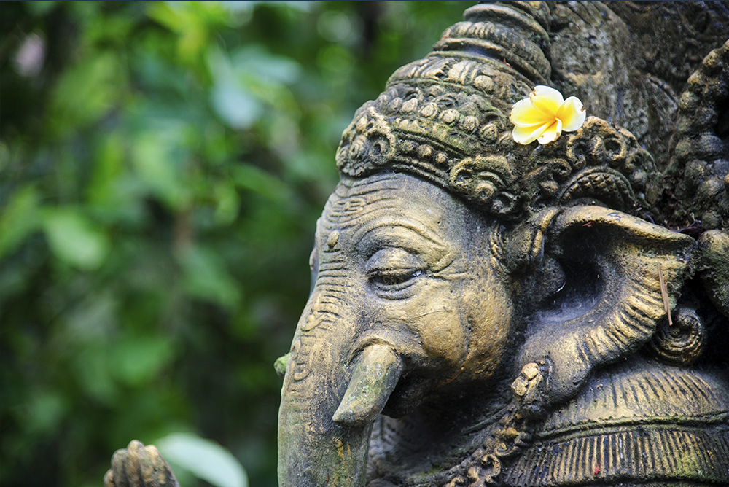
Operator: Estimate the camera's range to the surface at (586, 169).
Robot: approximately 103.2 cm
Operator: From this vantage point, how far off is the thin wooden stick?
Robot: approximately 99.7 cm
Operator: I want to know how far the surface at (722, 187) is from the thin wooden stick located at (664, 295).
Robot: approximately 12.0 cm
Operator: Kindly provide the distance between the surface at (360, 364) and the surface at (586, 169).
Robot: approximately 26.8 cm
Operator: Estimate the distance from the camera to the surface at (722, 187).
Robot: approximately 103.7 cm
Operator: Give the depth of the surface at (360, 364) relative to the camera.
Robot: approximately 97.7 cm
